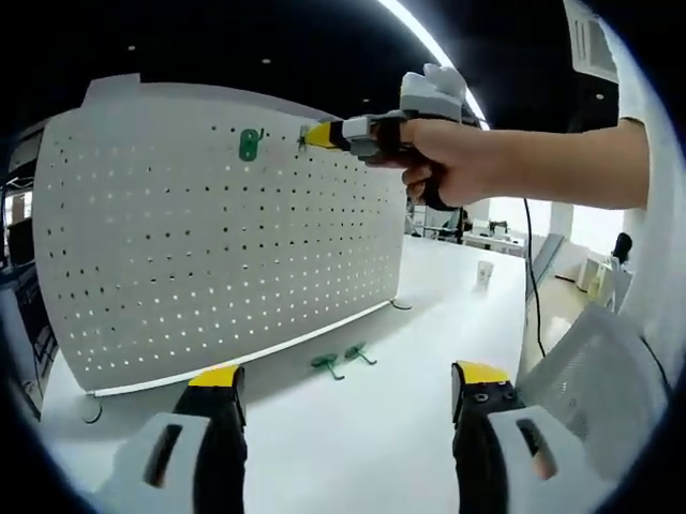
Input: How long would a straight line from pixel (190, 302) to pixel (452, 91) be, in centimetres? Answer in a sentence.
Output: Measured point to point, pixel (190, 302) and pixel (452, 91) are 38.9 centimetres apart.
Input: Pixel (375, 276) — depth, in centimetres? Answer in a sentence.
Output: From the lens, pixel (375, 276) is about 51.2 centimetres away.
Input: What distance separates pixel (480, 382) from the camera, in centimetres? Answer in a sentence.
Output: Pixel (480, 382) lies at roughly 7.7 centimetres from the camera.
Input: What is the depth separation between pixel (505, 394) and pixel (401, 313), the farther of the two, in centimetres? Answer in a sentence.
Output: Subtracting the depth of pixel (505, 394) from that of pixel (401, 313) gives 46.5 centimetres.
Input: Can you see whether pixel (452, 91) or pixel (378, 433) is farther from the camera? Answer in a sentence.
Output: Of the pair pixel (452, 91) and pixel (378, 433), the one farther out is pixel (378, 433).
Input: Depth to pixel (190, 302), please. Measure in centimetres. Answer in a sentence.
Output: Relative to the camera, pixel (190, 302) sits at a depth of 23.6 centimetres.
Input: What's the as-the-crow-flies distance from pixel (505, 394) to pixel (375, 276), in centimetres? Tell me briefly.
Output: Straight-line distance, pixel (505, 394) to pixel (375, 276): 44.9 centimetres.
